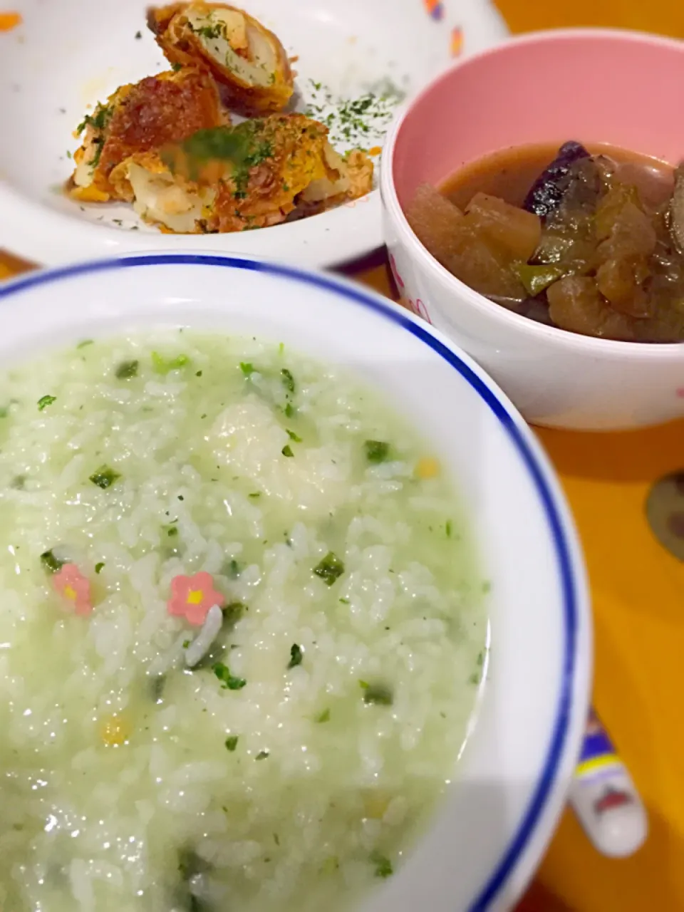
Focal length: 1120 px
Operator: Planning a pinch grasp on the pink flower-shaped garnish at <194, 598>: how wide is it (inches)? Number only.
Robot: 0.5
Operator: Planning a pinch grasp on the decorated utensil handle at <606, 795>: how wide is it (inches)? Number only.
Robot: 0.6
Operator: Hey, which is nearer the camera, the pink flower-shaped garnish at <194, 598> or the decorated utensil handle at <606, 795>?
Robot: decorated utensil handle
